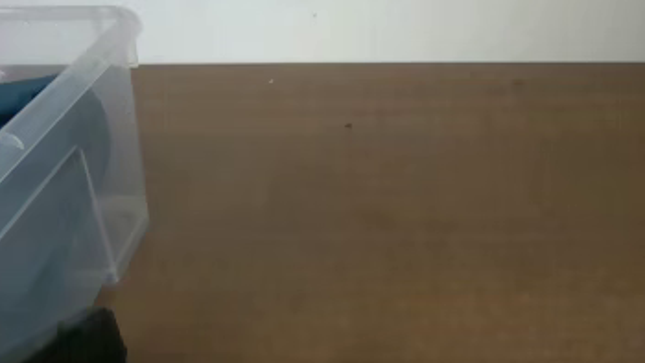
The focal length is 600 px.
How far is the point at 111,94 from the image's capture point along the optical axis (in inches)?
13.79

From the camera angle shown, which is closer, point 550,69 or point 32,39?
point 32,39

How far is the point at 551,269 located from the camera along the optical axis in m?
0.35

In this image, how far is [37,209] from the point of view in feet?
0.93

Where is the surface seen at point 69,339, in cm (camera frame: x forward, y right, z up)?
(9.0, -3.4, -2.1)

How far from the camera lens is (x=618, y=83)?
21.72 inches

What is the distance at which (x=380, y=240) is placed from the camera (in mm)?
390

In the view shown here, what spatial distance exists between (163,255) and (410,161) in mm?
190

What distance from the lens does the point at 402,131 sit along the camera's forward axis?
0.50 m

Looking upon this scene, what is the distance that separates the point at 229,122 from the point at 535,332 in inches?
12.59

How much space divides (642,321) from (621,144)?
0.20 meters

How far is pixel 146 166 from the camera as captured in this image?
1.583ft

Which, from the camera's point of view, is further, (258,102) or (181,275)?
(258,102)

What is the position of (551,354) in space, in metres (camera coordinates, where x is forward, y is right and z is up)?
(0.305, 0.119, -0.089)

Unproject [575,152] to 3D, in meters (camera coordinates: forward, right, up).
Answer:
(0.457, 0.203, 0.023)

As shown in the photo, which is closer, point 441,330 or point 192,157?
point 441,330

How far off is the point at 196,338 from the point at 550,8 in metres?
0.46

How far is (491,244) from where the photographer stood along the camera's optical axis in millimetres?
377

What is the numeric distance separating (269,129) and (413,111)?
127 mm

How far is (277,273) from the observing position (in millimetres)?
373

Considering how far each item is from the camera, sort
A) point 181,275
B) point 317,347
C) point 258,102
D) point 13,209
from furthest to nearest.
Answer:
point 258,102
point 181,275
point 317,347
point 13,209

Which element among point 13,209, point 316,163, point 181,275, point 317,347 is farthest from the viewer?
point 316,163

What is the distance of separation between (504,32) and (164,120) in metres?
0.34
